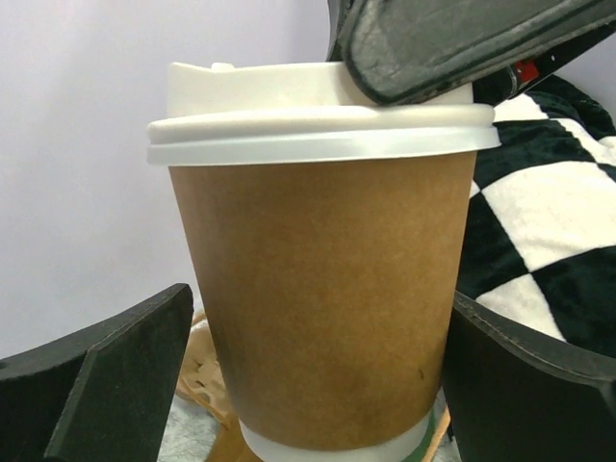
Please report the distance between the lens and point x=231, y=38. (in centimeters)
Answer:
Approximately 66.7 centimeters
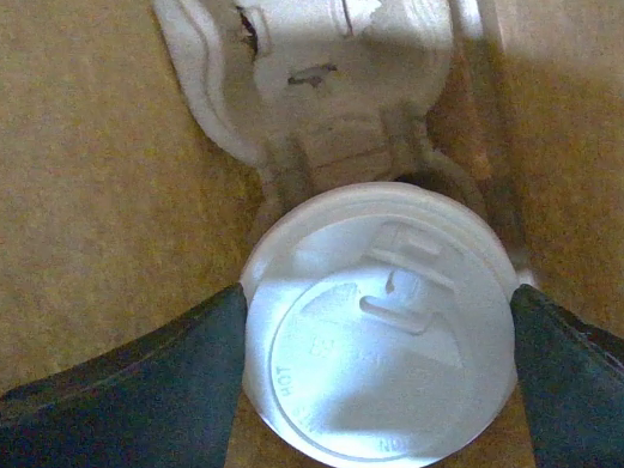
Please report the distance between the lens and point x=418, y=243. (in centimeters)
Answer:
Approximately 13.7 centimeters
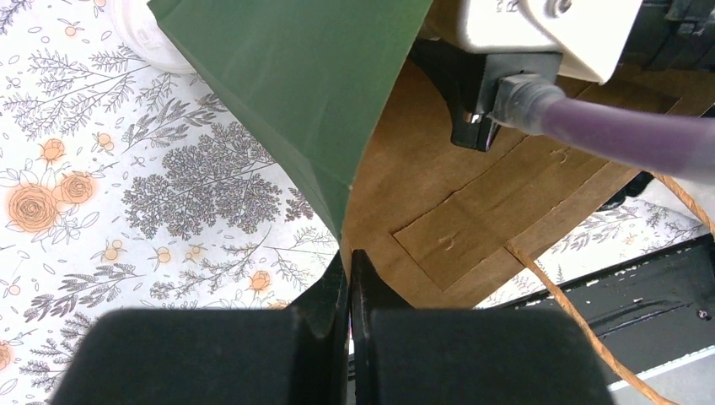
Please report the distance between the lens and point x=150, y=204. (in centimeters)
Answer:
Approximately 33.8 centimeters
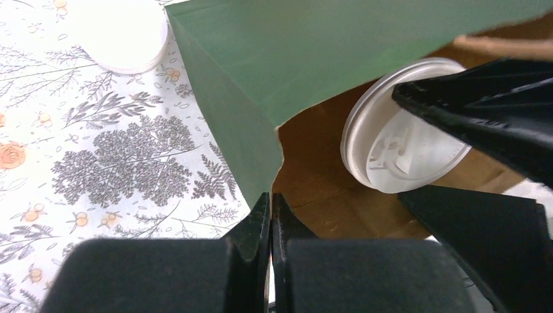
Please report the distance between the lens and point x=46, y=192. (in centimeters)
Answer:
Approximately 30.0 centimeters
